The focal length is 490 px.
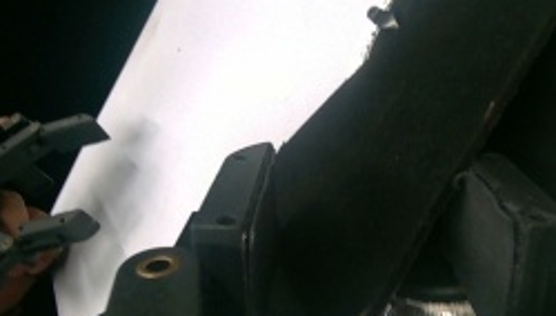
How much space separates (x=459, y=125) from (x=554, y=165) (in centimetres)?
2.0

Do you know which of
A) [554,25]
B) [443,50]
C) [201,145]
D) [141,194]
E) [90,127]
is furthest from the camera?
[90,127]

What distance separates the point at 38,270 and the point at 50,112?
312 mm

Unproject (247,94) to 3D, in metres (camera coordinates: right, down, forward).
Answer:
(-0.015, -0.033, 0.253)

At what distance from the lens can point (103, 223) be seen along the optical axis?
0.357 m

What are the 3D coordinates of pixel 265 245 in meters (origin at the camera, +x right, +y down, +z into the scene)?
(-0.002, 0.016, 0.087)

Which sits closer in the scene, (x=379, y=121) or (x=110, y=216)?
(x=379, y=121)

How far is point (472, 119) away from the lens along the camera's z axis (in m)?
0.087

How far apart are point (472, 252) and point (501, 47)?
0.141ft

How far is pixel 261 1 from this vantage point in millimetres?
285

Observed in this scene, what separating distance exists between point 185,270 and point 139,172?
11.36 inches

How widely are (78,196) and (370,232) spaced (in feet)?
1.289

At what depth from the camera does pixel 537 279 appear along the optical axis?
0.208ft

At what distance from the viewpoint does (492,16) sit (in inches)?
3.98

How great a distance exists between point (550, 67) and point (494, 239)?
4.7 cm

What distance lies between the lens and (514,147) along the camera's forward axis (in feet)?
0.311

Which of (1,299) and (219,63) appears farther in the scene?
(1,299)

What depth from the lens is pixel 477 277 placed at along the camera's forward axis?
7.5cm

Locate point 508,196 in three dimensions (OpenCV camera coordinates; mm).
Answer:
(35, 6, 70)

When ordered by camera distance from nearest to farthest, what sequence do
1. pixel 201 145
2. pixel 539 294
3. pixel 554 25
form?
1. pixel 539 294
2. pixel 554 25
3. pixel 201 145

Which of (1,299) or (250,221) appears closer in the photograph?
(250,221)

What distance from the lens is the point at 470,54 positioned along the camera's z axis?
0.099 meters

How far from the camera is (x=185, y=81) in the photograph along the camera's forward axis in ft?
1.109
